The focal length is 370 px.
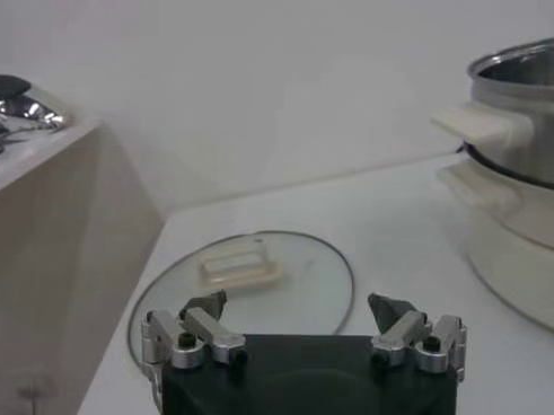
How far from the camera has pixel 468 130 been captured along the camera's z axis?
0.284 metres

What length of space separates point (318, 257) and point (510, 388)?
25.7 centimetres

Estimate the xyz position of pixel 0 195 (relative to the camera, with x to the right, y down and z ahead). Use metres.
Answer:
(-0.530, -0.023, 0.717)

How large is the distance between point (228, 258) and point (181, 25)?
390 millimetres

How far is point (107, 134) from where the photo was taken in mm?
671

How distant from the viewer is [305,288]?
0.453 m

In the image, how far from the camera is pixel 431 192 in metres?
0.594

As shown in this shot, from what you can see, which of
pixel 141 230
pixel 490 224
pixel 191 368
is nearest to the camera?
pixel 191 368

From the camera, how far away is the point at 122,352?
41.8 centimetres

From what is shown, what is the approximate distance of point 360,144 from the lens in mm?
697

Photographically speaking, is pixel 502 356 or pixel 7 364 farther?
pixel 7 364

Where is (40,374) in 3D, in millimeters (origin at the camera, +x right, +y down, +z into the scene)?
(-603, 426, 948)

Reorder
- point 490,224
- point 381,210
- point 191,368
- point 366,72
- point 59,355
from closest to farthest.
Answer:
point 191,368 < point 490,224 < point 381,210 < point 366,72 < point 59,355

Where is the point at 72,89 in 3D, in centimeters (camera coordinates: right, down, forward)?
(-34.5, -19.9, 63.2)

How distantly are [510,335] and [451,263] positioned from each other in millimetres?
115

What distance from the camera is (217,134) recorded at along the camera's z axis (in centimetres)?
67.9

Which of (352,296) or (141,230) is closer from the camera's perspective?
(352,296)

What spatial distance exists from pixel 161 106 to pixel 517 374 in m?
0.619

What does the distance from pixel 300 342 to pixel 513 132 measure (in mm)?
227

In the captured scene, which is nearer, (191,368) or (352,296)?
(191,368)

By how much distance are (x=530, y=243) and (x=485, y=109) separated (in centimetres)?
12.0

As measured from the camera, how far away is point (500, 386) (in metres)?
0.300

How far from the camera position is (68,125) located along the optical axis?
1.971 feet
